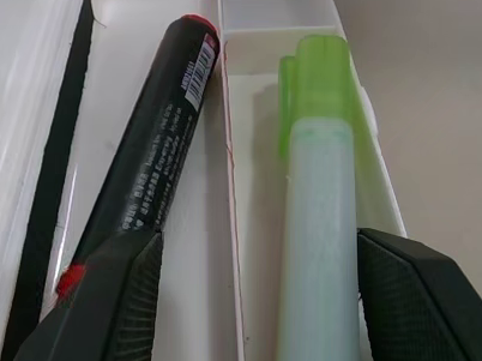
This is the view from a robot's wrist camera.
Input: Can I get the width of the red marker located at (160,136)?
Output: Approximately 1.7 centimeters.
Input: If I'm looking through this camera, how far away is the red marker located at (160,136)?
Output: I'd say 12.1 centimeters.
